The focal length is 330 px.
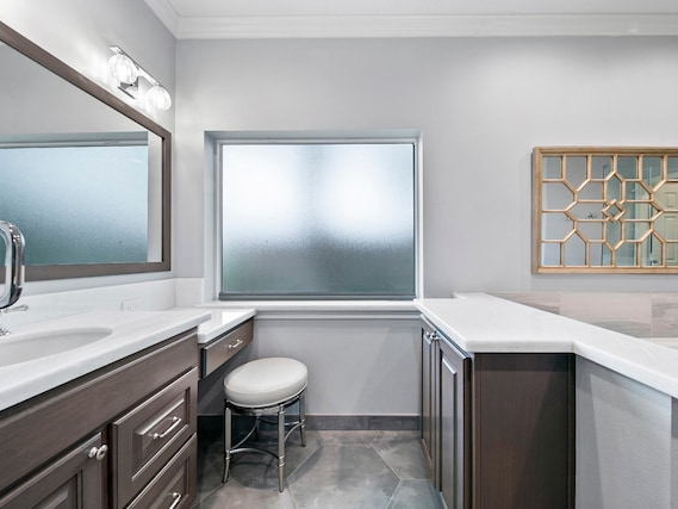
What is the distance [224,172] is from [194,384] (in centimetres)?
154

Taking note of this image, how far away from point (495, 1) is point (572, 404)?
2.20m

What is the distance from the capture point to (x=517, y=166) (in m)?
2.10

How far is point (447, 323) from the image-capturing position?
123 centimetres

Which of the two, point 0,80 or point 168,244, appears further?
point 168,244

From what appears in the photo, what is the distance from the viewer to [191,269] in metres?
2.23

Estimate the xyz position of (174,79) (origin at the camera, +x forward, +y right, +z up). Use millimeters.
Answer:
(2220, -1065, 1139)

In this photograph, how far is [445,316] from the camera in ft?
4.49

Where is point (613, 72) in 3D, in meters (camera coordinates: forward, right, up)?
(2.05, 1.76, 1.17)

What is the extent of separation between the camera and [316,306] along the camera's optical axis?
2.16 meters

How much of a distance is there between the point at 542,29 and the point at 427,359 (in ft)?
7.15

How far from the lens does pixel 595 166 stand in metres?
2.06

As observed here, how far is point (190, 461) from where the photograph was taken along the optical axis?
1352 millimetres

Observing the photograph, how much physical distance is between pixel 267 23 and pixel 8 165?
1.62 meters

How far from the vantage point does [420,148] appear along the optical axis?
2208mm

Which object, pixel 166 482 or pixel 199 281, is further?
pixel 199 281

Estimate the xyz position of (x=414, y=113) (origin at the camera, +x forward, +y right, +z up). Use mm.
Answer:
(2140, 491, 911)

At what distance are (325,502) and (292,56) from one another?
2528 mm

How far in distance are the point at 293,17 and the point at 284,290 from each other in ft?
5.82

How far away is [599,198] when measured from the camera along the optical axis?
6.74 ft

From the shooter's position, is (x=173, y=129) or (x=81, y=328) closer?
(x=81, y=328)
